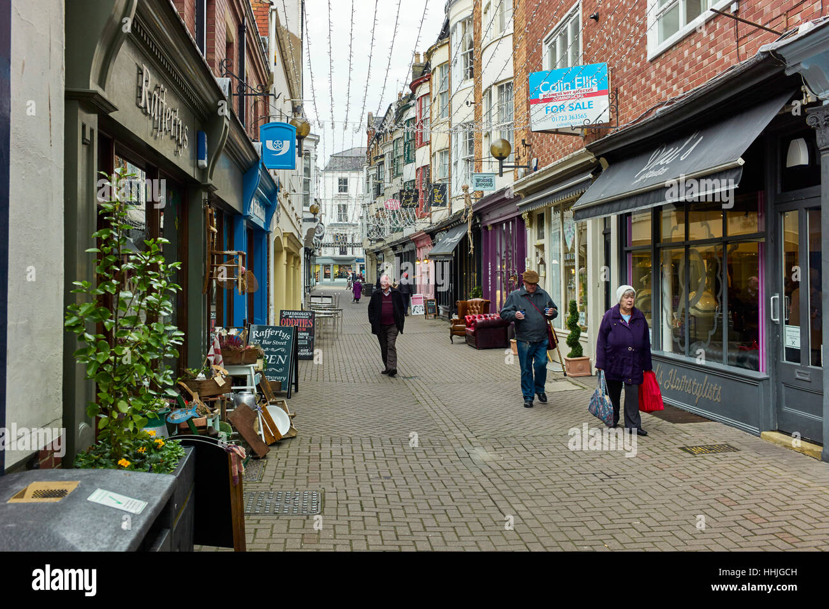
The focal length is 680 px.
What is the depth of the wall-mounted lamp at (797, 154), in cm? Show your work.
Edges: (797, 138), (797, 167)
True size ≈ 30.3 cm
Size in the image = 167 − 138 = 29 px
Distance from the camera = focal length × true size ÷ size in the image = 680 × 30.3 ÷ 29 = 710.5 cm
